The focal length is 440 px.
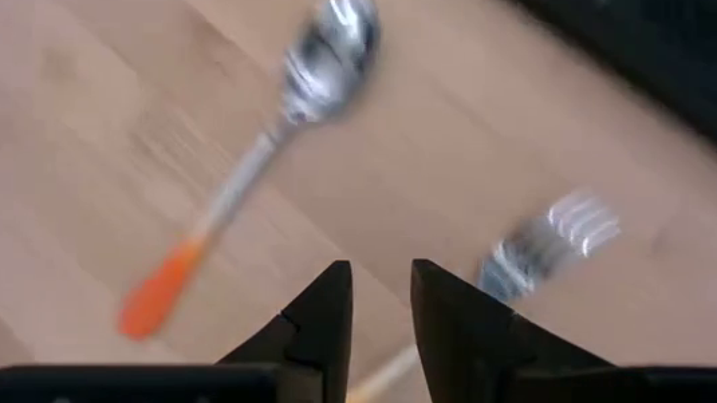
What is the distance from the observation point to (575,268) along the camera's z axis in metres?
0.216

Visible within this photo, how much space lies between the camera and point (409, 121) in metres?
0.227

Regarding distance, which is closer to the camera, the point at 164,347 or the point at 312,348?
the point at 312,348

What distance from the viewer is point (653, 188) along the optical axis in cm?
22.2

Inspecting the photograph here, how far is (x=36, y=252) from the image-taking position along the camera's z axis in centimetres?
21.5

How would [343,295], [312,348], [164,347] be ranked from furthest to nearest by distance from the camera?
[164,347] > [343,295] > [312,348]

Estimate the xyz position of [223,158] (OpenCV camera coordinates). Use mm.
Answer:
(-71, -22, 224)

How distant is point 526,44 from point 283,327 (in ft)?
0.719

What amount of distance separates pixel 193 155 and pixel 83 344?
10.9 cm

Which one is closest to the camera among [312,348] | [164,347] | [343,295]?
[312,348]

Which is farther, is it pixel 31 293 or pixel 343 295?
pixel 31 293

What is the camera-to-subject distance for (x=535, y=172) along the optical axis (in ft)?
0.732

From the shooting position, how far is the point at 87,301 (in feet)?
0.694

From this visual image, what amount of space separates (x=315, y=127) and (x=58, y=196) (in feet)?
0.462

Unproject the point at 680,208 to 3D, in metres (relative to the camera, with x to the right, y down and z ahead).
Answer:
(0.158, 0.003, 0.220)

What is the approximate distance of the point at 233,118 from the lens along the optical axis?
22.7cm

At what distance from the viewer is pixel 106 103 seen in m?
0.228

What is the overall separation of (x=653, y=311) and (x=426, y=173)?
0.126 meters

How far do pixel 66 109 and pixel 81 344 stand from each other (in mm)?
126

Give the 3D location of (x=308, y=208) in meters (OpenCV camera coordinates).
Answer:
(-0.026, 0.003, 0.220)

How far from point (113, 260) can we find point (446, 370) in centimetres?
19.5

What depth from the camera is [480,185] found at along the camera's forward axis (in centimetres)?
22.2
